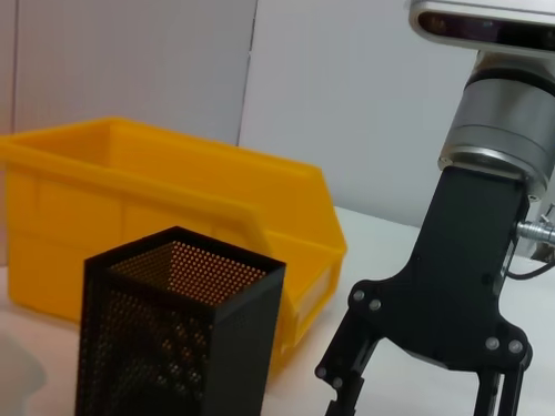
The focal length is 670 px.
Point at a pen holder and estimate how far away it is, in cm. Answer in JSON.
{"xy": [165, 369], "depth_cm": 31.6}
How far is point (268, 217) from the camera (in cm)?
54.4
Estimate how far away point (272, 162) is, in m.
0.535
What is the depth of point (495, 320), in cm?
27.9
